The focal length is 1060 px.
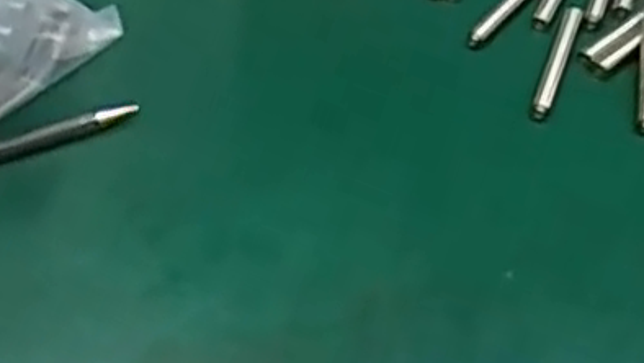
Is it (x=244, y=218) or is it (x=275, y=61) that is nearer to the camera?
(x=244, y=218)

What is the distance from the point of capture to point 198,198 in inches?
15.43

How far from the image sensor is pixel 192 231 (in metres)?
0.384

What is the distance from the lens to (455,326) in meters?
0.351

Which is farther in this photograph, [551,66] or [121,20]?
[121,20]

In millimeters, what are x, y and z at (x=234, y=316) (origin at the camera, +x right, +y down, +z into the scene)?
(-29, 45, 357)

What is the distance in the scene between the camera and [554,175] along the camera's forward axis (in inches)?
15.30

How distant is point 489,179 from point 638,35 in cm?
9.2

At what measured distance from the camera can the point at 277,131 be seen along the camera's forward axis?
0.410 metres

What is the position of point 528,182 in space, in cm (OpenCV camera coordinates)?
(7.6, 0.0, 38.7)

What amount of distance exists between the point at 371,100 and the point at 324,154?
1.26 inches

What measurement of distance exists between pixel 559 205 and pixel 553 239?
1.5cm

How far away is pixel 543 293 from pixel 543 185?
1.85 inches

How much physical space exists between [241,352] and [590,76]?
17.6 centimetres

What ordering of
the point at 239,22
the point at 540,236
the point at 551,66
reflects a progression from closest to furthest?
the point at 540,236, the point at 551,66, the point at 239,22

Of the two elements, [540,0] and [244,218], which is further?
[540,0]

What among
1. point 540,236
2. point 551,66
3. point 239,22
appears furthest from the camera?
point 239,22

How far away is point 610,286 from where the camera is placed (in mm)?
357

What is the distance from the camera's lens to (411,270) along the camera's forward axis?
14.36 inches

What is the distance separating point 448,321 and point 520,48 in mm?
130

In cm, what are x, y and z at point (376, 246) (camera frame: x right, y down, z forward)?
(1.9, 2.2, 37.1)

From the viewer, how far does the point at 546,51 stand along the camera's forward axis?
42.6cm

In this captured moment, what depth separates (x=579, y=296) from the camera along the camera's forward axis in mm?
355
